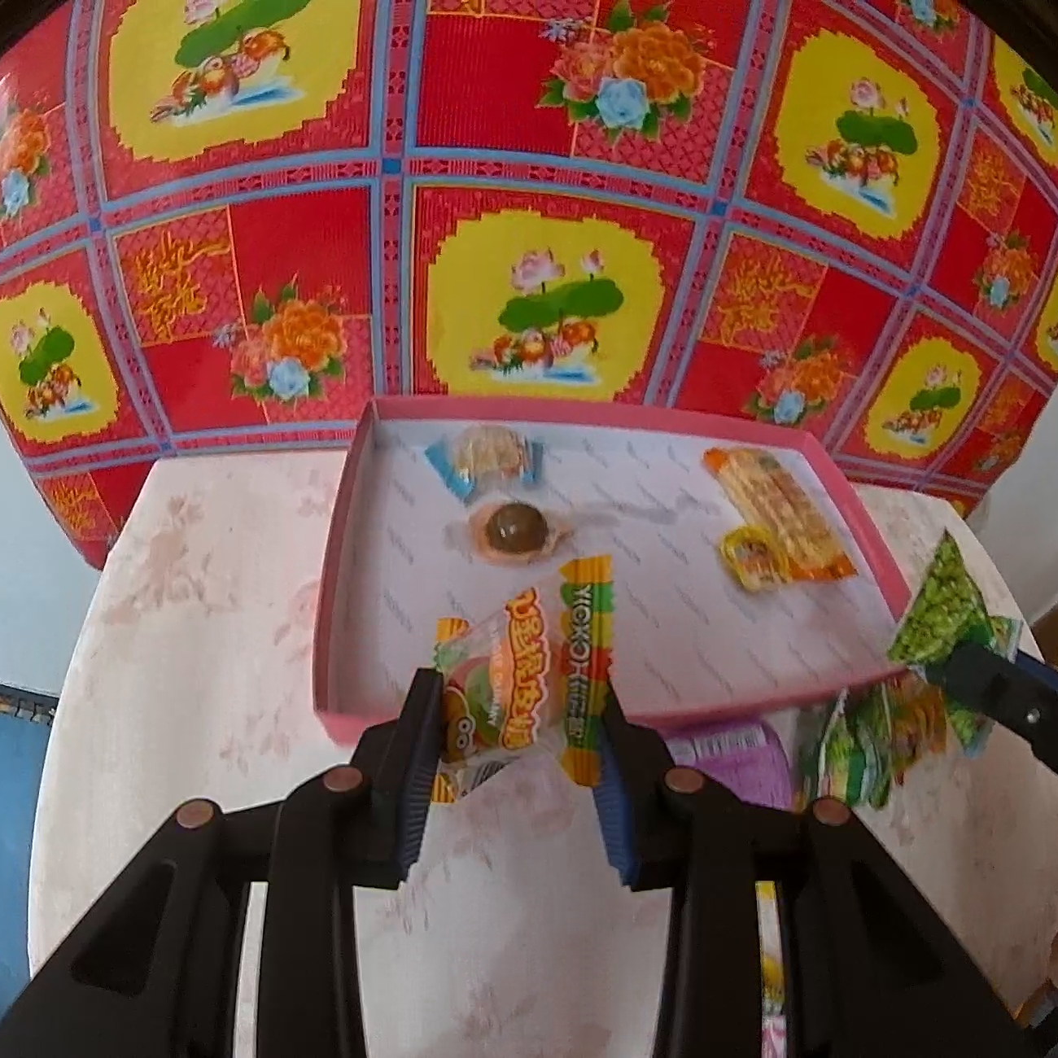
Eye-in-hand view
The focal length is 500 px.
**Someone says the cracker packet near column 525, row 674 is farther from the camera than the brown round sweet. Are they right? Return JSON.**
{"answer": "no"}

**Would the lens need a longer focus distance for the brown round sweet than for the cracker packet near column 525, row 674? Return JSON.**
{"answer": "yes"}

